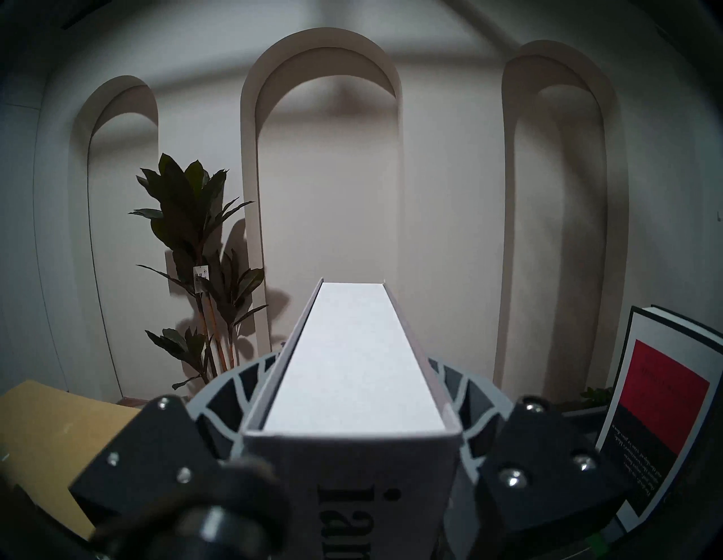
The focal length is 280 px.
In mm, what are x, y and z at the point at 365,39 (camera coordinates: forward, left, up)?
(1199, -50, 1175)

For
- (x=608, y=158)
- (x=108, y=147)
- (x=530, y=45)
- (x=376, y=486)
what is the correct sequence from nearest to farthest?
(x=376, y=486), (x=530, y=45), (x=608, y=158), (x=108, y=147)

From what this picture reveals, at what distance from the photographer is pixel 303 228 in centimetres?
154.5

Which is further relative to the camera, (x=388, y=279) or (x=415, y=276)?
(x=388, y=279)

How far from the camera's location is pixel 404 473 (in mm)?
60

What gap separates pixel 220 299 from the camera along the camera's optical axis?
1294 millimetres

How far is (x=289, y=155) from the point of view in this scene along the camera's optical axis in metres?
1.475

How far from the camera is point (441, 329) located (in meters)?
1.410

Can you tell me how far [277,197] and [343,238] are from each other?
0.435m

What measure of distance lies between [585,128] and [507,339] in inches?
53.74

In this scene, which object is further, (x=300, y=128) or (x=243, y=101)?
(x=300, y=128)

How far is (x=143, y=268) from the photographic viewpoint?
1.629 meters

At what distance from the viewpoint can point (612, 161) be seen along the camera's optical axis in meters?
1.318

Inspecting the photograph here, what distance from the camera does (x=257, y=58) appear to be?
1.211 m

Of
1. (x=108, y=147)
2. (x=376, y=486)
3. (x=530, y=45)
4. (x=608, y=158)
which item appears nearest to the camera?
(x=376, y=486)

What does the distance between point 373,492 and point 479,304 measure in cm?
146.3

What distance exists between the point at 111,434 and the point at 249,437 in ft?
2.541

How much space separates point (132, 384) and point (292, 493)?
252.8 centimetres

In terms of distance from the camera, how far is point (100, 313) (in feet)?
5.560

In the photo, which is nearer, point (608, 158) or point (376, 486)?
point (376, 486)

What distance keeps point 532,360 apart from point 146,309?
252.7cm

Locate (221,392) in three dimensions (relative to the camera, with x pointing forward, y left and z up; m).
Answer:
(0.083, 0.042, -0.037)

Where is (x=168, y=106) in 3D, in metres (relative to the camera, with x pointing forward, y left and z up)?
(1.267, 0.998, 0.915)
